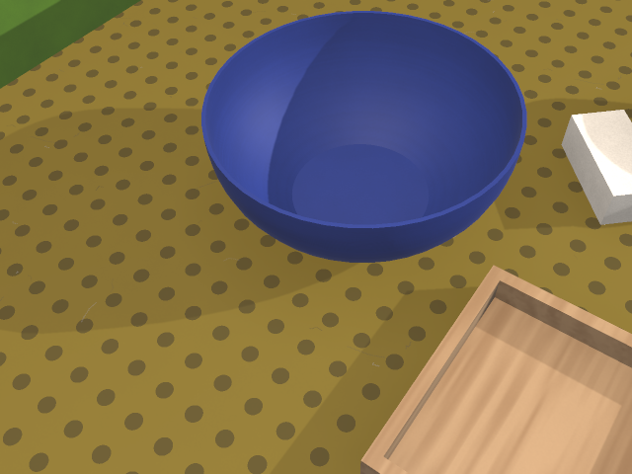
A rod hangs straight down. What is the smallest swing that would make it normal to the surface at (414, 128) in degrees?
~41 degrees.
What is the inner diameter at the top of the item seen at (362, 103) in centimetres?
~13.1 centimetres.
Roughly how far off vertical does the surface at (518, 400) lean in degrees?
~90 degrees.
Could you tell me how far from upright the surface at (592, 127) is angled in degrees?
~90 degrees.
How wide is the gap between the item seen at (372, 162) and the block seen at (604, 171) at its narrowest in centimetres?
~4.5 centimetres.
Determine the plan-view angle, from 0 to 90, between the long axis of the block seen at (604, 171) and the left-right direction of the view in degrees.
~83 degrees.
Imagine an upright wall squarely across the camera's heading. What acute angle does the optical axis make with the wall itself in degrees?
~39 degrees.
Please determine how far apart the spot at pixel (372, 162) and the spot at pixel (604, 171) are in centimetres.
~10.7 centimetres.
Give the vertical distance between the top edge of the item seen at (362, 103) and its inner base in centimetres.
~5.5 centimetres.
